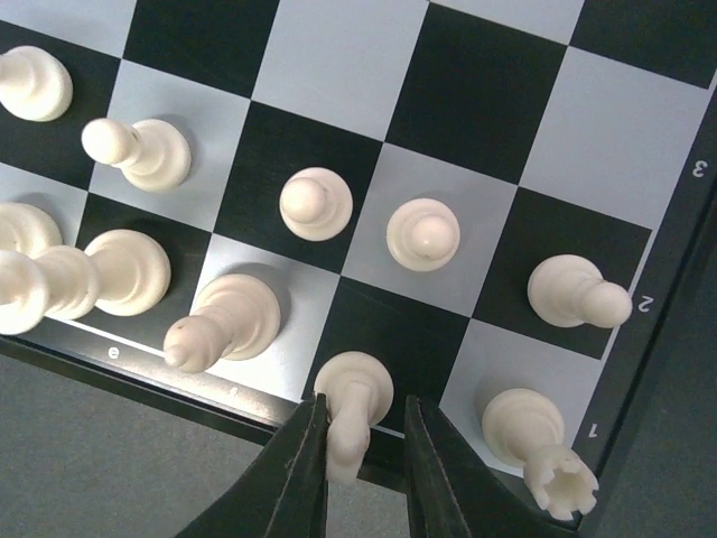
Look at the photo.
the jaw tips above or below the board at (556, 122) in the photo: below
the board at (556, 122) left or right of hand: right
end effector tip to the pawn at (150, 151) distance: 75 mm
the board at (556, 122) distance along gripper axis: 28 mm
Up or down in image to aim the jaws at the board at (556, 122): up
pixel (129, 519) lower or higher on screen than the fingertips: lower
